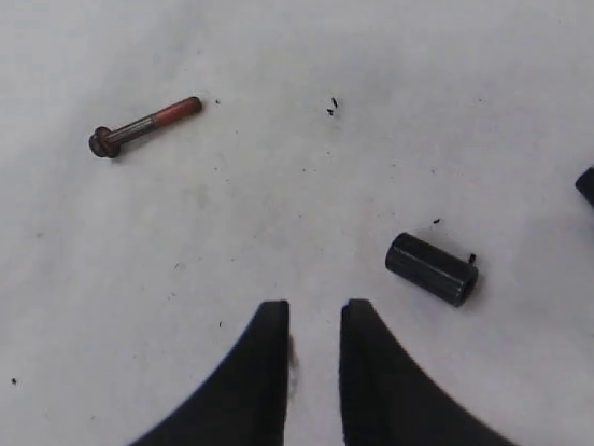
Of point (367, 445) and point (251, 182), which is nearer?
point (367, 445)

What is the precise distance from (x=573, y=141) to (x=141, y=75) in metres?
0.253

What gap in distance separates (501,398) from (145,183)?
218 mm

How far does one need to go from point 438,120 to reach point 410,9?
6.3 cm

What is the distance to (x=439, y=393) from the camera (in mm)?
80

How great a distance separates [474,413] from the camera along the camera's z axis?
0.661 ft

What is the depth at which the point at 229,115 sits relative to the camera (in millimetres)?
294

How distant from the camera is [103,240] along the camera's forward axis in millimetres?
316

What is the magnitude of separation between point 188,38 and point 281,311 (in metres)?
0.261

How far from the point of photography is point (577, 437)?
184mm

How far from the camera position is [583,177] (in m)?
0.192

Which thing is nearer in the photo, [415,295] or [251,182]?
[415,295]

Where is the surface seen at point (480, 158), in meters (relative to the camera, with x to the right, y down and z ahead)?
(0.078, -0.027, 0.222)

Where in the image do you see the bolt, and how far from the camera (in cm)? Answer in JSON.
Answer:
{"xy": [146, 125], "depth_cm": 31.2}

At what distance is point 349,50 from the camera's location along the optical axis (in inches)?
10.52

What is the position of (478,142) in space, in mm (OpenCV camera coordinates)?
(78, -35, 224)

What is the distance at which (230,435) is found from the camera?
0.223ft
